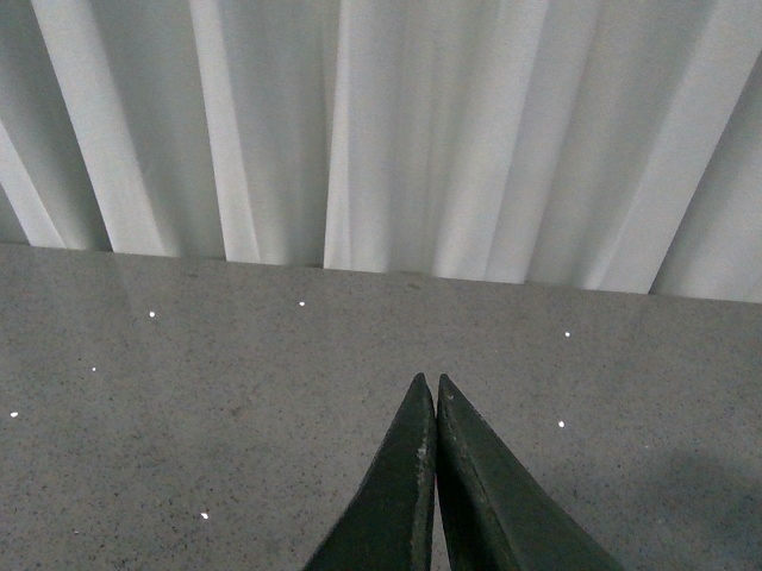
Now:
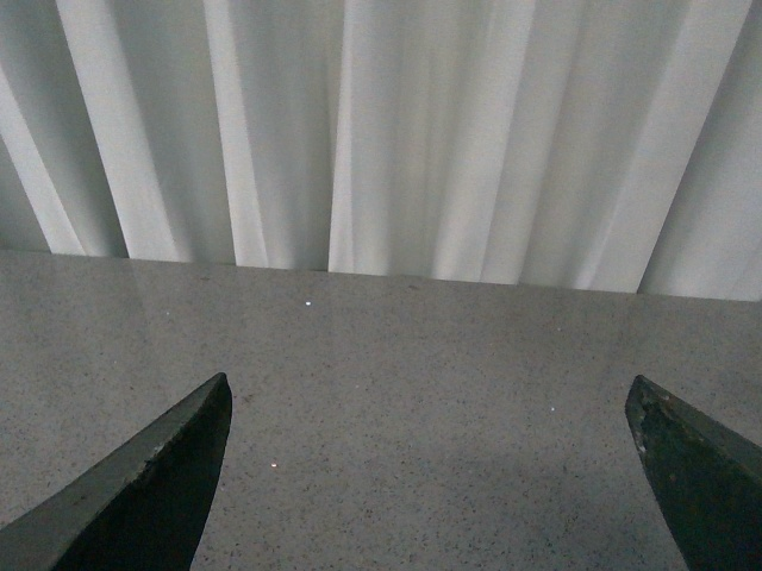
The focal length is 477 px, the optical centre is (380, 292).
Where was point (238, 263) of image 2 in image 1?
[228, 258]
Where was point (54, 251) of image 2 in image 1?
[32, 243]
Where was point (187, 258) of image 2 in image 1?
[174, 252]
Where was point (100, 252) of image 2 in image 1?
[81, 245]
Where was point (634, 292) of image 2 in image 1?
[645, 292]
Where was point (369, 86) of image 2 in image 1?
[368, 71]
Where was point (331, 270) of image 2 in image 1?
[327, 267]
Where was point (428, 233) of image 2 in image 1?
[429, 229]
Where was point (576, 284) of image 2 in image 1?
[586, 284]
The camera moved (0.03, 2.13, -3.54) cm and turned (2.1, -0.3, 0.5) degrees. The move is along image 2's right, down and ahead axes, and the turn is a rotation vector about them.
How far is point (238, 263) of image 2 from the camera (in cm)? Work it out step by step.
Same point in image 1: (228, 258)
Lens distortion: small
With the camera's turn undone = (228, 258) rotated by (-2.1, 0.3, -0.5) degrees = (231, 277)
Disparity in y = 277 − 263 = 14 px
Pixels from centre = 277 − 292 = -15 px
Depth = (focal length × move down − pixels from centre × move ahead) / disparity = (477 × 2.13 − (-15) × (-3.54)) / 14 = (1016.01 − 53.1) / 14 = 962.91 / 14 = 68.8 cm
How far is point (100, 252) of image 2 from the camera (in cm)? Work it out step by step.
Same point in image 1: (81, 245)
Lens distortion: small
With the camera's turn undone = (81, 245) rotated by (-2.1, 0.3, -0.5) degrees = (85, 265)
Disparity in x = 85 − 100 = -15 px
Pixels from centre = 85 − 380 = -295 px
Depth = (focal length × move right − pixels from centre × move ahead) / disparity = (477 × 0.03 − (-295) × (-3.54)) / (-15) = (14.31 − 1044.3) / (-15) = -1029.99 / (-15) = 68.7 cm
